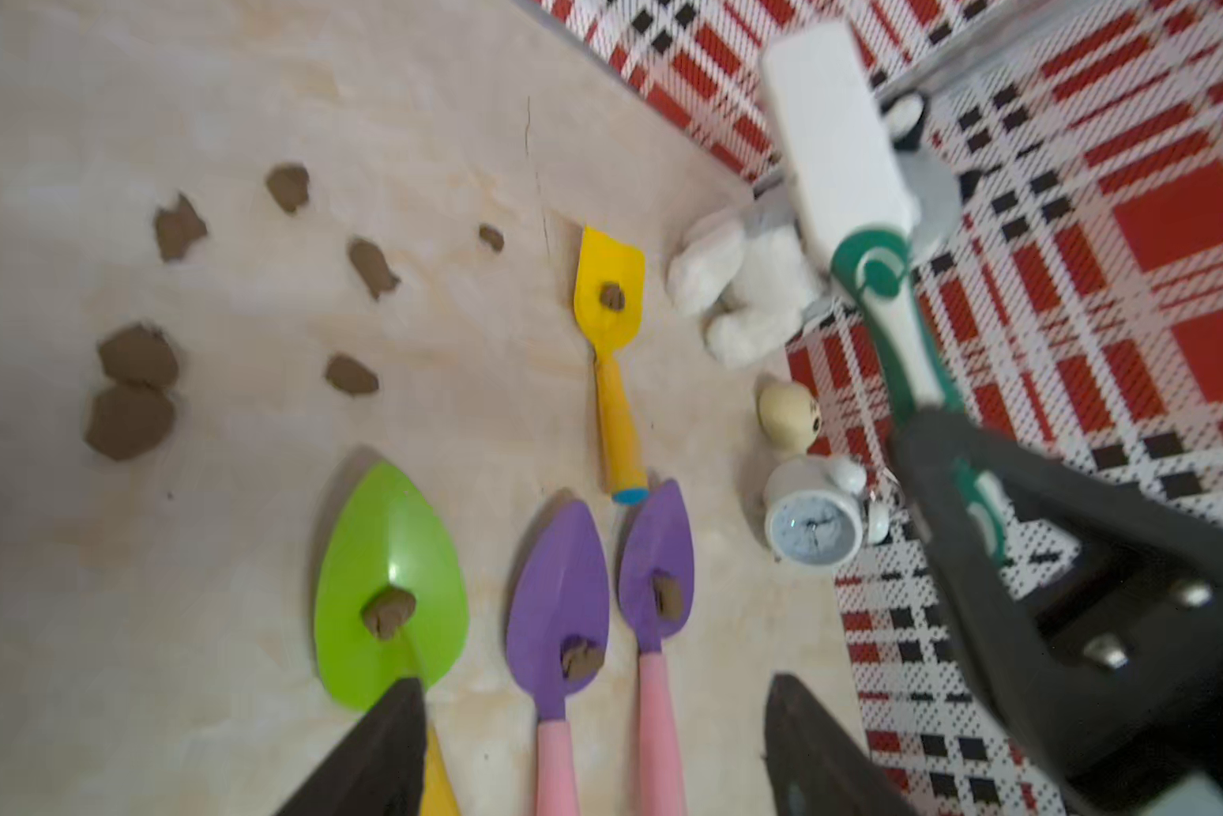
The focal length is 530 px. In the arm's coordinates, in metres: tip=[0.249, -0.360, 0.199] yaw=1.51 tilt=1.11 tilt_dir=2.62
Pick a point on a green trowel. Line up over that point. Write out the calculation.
Green trowel: pixel (391, 542)
Where the gripper would land: (289, 696)
Error right in the image: about 0.028 m
Error up in the image: about 0.063 m
Image right, in the arm's axes = (cos(yaw), sin(yaw)) = (cos(1.51), sin(1.51)) = (0.061, 0.998)
Image up, in the arm's axes = (-sin(yaw), cos(yaw)) = (-0.998, 0.061)
Move = error right * image right + error up * image up = 0.028 * (0.061, 0.998) + 0.063 * (-0.998, 0.061) = (-0.061, 0.032) m
New position = tip + move = (0.249, -0.360) + (-0.061, 0.032) = (0.188, -0.328) m
Length of the move = sqrt((-0.061)^2 + 0.032^2) = 0.069 m
Lined up before the move (within 0.02 m)? 0.069 >= 0.02, so no
